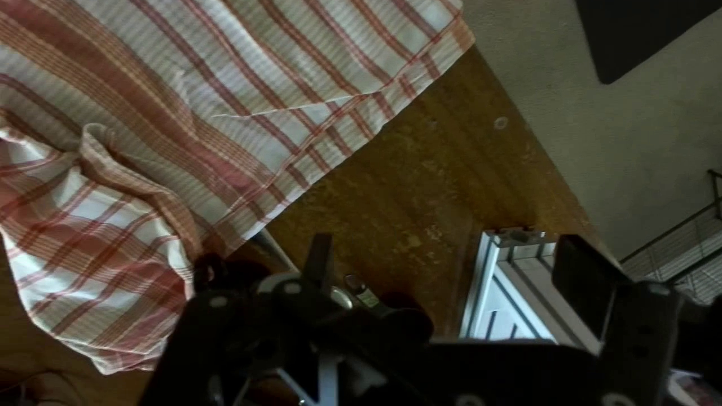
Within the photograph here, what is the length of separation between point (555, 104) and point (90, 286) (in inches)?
53.47

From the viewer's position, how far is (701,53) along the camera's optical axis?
1362mm

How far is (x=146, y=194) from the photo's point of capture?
0.374m

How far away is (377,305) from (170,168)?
0.271 m

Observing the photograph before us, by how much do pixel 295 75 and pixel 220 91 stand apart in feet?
0.218

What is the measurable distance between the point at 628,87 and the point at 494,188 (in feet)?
3.914

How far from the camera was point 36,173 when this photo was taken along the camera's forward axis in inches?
13.76

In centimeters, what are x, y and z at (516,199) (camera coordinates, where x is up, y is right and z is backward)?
(0.6, 18.9, -51.1)

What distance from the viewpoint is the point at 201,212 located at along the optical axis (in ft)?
1.345

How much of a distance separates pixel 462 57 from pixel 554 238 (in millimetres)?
286

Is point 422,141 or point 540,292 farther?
point 540,292

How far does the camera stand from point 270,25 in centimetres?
34.3

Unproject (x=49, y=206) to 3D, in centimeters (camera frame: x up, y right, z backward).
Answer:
(-0.1, -26.9, -35.5)

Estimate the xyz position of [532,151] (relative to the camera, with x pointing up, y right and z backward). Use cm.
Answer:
(6.1, 19.4, -47.8)

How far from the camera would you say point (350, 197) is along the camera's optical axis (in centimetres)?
45.1

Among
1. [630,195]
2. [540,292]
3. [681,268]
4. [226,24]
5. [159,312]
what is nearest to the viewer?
[226,24]

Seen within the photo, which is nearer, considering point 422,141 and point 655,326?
point 655,326

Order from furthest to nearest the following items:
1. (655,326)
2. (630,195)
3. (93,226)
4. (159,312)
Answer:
1. (630,195)
2. (159,312)
3. (93,226)
4. (655,326)

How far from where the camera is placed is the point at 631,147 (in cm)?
150.3

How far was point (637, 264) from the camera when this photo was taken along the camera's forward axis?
183.0 centimetres

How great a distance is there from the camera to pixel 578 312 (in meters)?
0.143

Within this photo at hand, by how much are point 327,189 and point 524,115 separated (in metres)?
1.094

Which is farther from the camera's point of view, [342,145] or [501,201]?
[501,201]
